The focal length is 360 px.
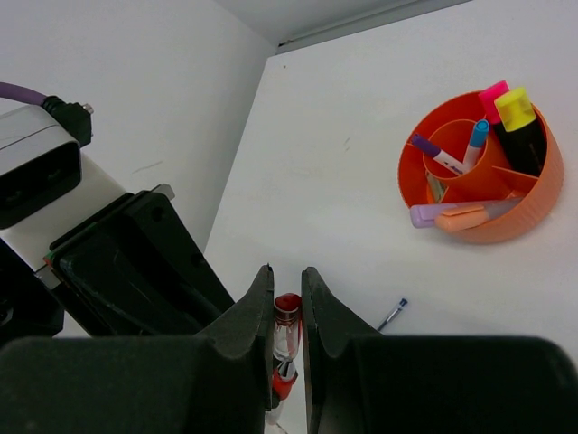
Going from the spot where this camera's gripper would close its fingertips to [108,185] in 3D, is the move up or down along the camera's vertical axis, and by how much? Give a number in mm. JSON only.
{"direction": "up", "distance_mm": 40}

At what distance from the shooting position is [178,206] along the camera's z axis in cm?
90.1

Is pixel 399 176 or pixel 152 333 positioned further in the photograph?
pixel 399 176

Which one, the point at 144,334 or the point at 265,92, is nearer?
the point at 144,334

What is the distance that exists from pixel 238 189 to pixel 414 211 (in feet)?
1.77

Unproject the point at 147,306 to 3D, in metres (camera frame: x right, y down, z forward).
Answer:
(-0.072, 0.041, 0.172)

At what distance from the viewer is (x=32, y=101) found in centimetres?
15.1

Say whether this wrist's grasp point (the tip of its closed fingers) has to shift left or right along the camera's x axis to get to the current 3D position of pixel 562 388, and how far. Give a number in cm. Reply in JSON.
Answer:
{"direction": "right", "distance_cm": 2.7}

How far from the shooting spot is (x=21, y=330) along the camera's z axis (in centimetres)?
24.1

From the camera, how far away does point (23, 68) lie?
0.66 m

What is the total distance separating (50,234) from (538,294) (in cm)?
42.1

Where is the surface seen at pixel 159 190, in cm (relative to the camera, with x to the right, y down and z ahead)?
(-7.8, -1.8, 20.4)

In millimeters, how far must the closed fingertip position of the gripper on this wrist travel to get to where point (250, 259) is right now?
586

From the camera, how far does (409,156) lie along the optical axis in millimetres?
417

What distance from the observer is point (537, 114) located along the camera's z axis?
0.32 meters

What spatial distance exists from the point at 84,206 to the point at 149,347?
6.79 inches

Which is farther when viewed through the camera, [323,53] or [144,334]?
[323,53]

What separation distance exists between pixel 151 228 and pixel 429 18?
57.1 centimetres

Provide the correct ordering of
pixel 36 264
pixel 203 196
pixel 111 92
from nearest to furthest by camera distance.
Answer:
1. pixel 36 264
2. pixel 111 92
3. pixel 203 196

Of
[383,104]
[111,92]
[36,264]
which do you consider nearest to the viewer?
[36,264]

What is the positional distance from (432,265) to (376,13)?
0.51 metres

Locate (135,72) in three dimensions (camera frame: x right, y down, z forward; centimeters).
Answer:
(-35.6, -32.9, 78.1)

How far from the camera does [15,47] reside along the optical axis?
645mm

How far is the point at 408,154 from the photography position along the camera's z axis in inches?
16.34

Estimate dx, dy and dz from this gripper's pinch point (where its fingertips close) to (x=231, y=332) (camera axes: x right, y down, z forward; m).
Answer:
(-0.012, 0.004, -0.068)

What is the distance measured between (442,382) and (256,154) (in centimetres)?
80.1

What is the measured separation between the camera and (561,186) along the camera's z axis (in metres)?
0.35
